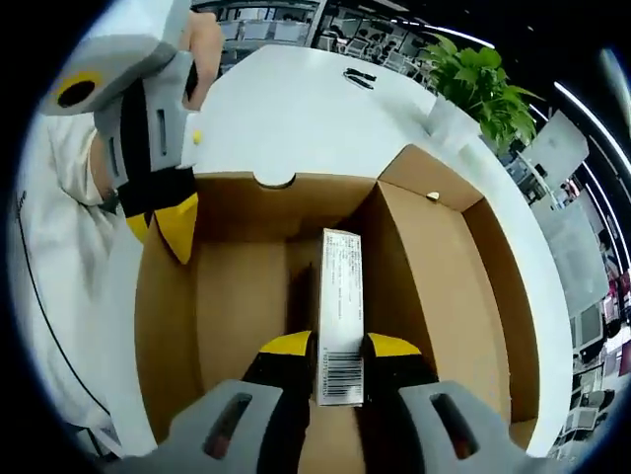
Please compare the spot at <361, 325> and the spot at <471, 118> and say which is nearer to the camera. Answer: spot at <361, 325>
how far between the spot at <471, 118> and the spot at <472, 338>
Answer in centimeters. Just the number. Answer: 50.9
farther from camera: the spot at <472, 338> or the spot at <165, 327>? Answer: spot at <472, 338>
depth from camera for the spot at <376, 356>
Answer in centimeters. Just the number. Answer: 8.1
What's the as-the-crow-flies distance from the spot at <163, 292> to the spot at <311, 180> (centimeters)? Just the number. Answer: 12.9
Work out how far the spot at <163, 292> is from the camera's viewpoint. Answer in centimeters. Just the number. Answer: 10.0
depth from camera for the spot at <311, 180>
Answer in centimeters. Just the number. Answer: 13.9
